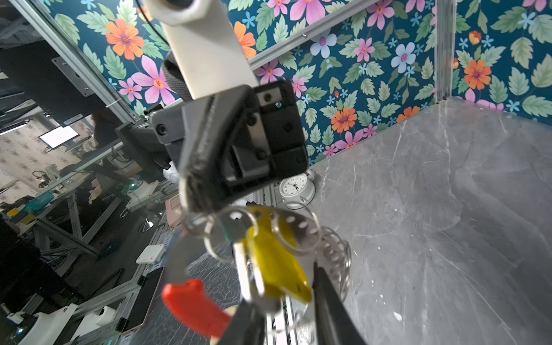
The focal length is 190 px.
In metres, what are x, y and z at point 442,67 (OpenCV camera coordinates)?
(0.544, -0.333, 0.693)

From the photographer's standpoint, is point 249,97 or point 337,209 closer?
point 249,97

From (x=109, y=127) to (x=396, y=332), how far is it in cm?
99.3

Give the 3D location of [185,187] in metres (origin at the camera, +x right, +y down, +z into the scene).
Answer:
(-0.039, 0.007, 0.072)

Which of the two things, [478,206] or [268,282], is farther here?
[478,206]

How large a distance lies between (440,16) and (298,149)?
793mm

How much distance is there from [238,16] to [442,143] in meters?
0.678

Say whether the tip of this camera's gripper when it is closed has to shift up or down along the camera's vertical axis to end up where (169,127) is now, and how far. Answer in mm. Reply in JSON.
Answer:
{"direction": "up", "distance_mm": 76}

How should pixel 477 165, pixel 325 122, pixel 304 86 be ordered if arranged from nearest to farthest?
pixel 477 165 → pixel 304 86 → pixel 325 122

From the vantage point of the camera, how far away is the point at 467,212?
0.406 meters

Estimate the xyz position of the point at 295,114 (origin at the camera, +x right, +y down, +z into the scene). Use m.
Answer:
(0.005, -0.037, 0.149)

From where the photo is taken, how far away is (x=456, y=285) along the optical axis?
332 millimetres

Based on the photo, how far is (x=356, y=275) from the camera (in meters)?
0.409

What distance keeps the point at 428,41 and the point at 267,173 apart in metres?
0.823

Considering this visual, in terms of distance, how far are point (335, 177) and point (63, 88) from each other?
0.910 metres

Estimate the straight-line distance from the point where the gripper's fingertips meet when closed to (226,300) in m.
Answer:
0.497

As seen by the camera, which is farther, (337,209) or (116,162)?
(116,162)

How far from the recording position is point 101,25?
0.509m

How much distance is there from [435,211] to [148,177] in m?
0.626

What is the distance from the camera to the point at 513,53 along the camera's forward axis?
1.629 ft

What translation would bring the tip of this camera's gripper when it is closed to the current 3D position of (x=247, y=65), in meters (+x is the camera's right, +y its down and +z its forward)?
(-0.031, -0.123, 0.053)

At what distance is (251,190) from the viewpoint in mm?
123

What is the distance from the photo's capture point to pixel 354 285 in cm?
39.7

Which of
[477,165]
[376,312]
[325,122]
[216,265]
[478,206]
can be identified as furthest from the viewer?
[325,122]

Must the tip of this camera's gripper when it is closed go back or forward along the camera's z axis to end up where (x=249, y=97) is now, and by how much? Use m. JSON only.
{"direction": "forward", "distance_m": 0.032}

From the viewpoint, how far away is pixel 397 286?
36.6 centimetres

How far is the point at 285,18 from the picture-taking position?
1.870 ft
